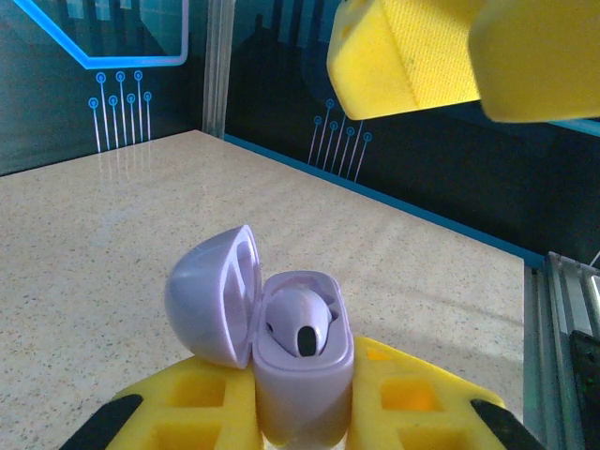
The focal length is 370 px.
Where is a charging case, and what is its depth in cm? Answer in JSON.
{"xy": [217, 299], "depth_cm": 6.4}
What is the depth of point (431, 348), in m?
0.385
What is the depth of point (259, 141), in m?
0.834
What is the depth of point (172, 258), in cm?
43.5
